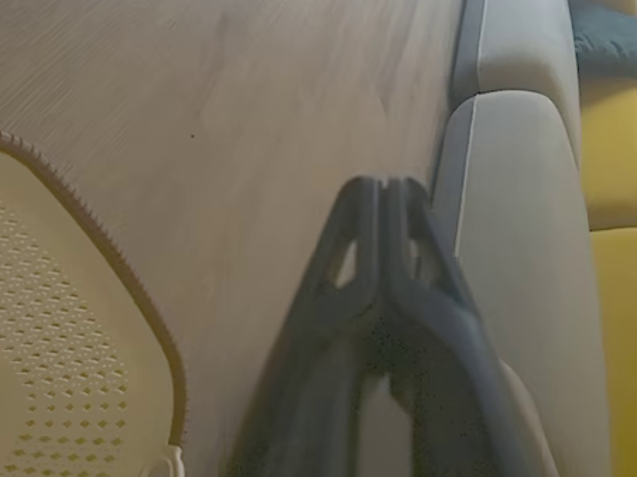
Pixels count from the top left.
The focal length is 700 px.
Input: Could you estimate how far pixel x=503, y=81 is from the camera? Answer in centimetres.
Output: Pixel x=503, y=81 sits about 195.9 cm away.
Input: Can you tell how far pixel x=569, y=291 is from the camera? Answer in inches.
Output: That's 55.3 in.
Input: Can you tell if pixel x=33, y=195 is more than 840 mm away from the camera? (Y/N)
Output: N
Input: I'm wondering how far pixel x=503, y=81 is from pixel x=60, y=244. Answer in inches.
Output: approx 66.1 in
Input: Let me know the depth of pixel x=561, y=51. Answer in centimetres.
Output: The depth is 208.9 cm.
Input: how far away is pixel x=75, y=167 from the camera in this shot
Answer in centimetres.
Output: It's roughly 69.7 cm from the lens.
